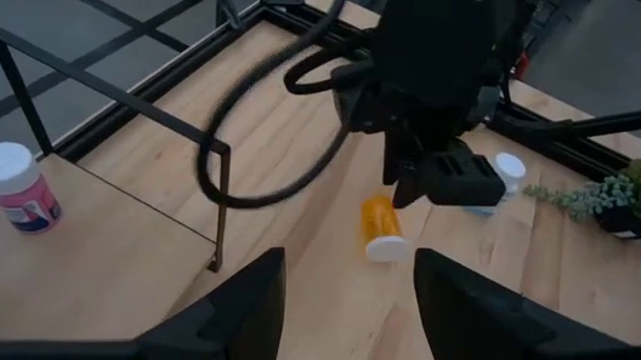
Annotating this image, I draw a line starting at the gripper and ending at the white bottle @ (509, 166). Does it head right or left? Right.
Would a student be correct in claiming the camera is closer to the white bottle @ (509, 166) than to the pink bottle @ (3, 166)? No.
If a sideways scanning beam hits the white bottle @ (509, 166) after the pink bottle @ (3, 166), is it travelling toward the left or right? Right.
